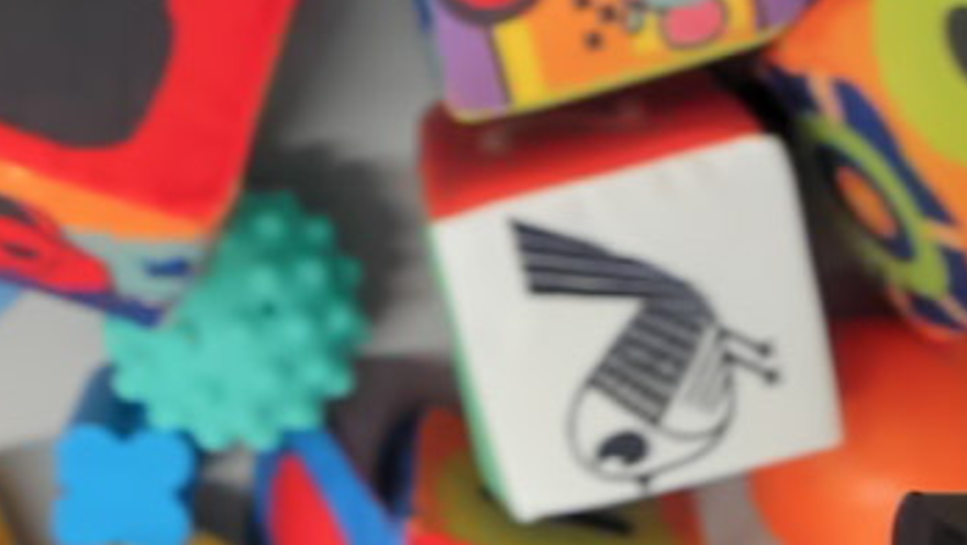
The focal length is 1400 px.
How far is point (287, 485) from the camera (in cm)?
38.6
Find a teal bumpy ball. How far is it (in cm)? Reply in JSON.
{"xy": [245, 365], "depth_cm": 33.6}
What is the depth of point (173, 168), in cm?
26.4
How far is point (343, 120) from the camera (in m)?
0.378
